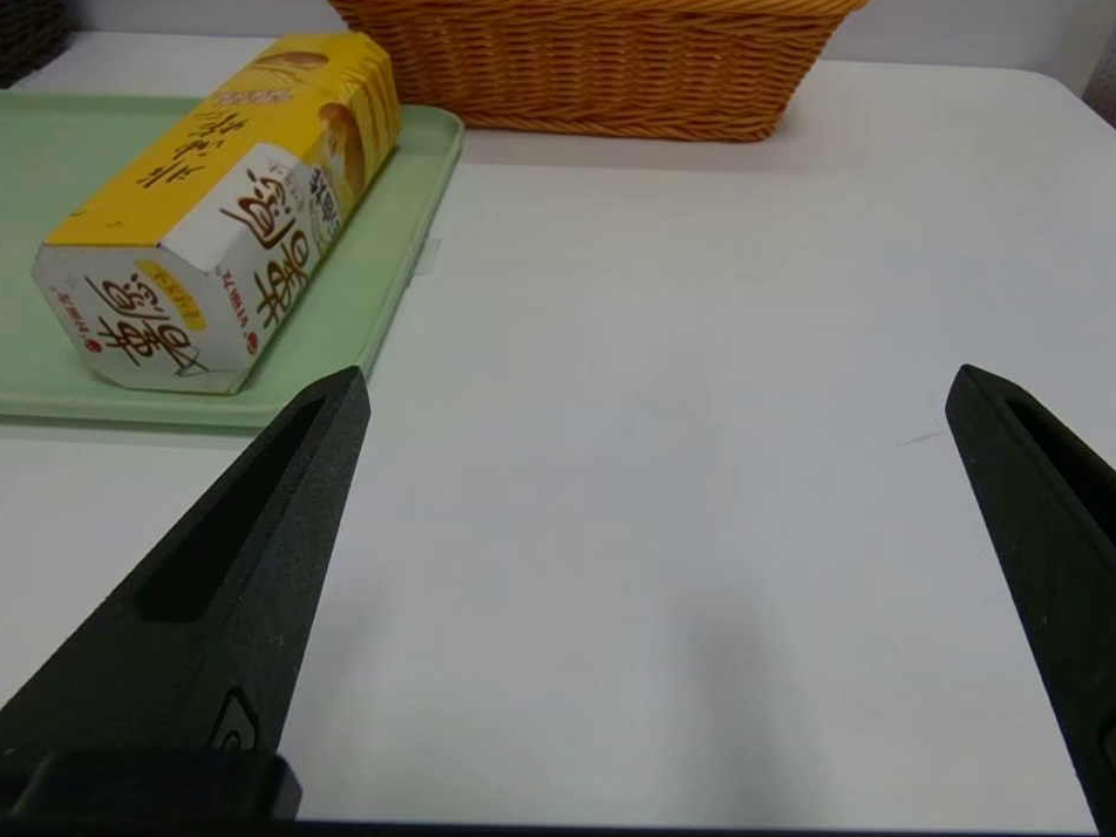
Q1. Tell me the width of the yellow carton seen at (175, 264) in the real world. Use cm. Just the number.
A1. 7.5

